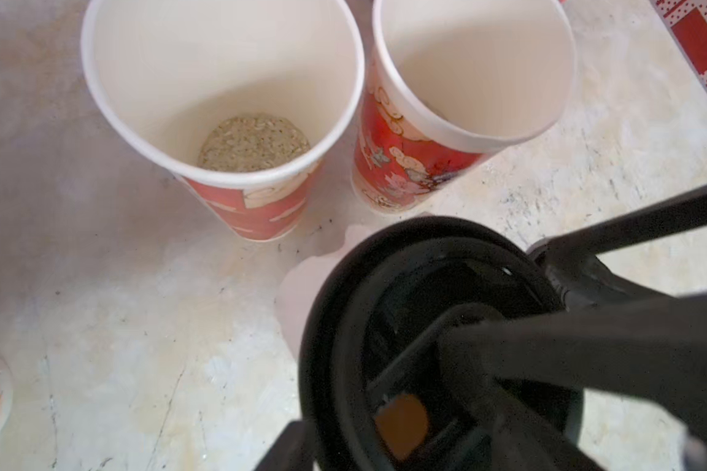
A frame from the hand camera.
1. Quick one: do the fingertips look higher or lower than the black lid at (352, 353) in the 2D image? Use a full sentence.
The fingertips are lower in the 2D image.
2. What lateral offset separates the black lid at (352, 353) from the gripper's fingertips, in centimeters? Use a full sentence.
In the left-right direction, the black lid at (352, 353) is displaced from the claw by 1.2 centimeters to the left.
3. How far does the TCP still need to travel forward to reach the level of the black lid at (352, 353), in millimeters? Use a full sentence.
In the pointing direction, the distance still to close between the jaws and the black lid at (352, 353) is 16 millimeters.
